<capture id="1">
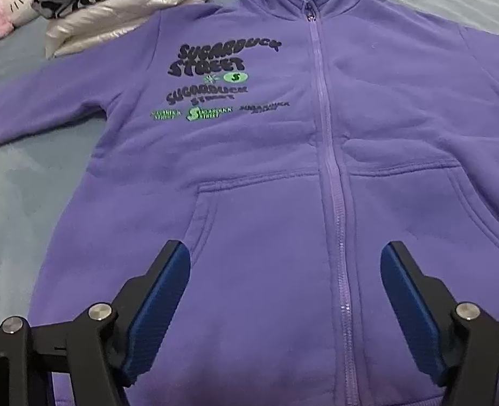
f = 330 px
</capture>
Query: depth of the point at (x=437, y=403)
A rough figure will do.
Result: 17 centimeters
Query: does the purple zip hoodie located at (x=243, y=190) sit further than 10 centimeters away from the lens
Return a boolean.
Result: True
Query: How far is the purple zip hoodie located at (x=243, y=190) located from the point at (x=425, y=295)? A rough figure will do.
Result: 22 centimeters
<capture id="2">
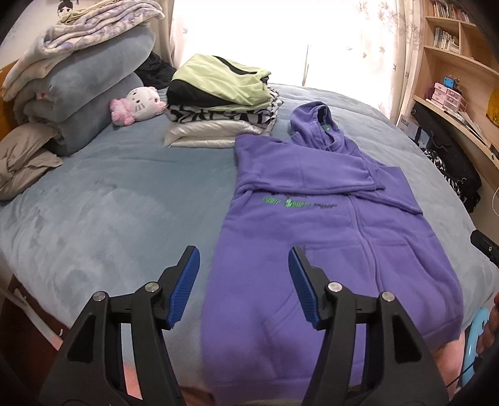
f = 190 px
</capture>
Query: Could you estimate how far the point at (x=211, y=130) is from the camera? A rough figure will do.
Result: 52 centimeters
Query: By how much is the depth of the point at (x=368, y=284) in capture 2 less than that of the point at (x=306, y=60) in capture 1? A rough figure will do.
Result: 16 centimeters
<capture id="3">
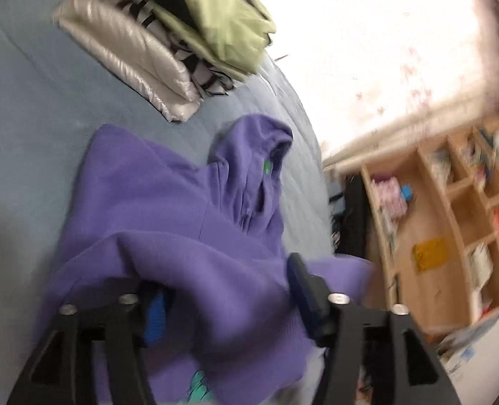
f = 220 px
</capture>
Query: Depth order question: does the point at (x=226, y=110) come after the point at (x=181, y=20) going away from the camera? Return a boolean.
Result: True
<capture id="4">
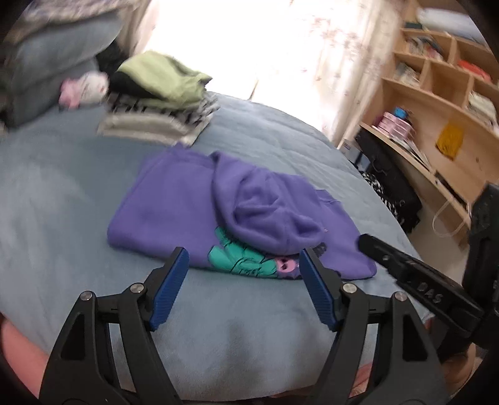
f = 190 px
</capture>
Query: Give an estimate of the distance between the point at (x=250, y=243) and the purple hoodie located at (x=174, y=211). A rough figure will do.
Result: 15 centimeters
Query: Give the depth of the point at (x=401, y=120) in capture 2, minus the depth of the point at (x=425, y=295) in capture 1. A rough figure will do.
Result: 115 centimeters
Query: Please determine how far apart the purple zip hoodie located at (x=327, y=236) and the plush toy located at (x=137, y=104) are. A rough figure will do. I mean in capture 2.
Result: 85 centimeters
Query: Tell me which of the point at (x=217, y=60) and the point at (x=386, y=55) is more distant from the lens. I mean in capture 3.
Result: The point at (x=386, y=55)
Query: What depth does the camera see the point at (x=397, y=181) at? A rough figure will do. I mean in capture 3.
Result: 169 centimeters
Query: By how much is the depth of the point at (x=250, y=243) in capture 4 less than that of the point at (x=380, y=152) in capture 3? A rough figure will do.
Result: 128 centimeters
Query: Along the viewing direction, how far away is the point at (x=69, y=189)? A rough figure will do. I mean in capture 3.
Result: 16 centimeters
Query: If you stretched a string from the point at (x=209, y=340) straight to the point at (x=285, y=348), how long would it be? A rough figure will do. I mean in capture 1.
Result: 5 centimeters
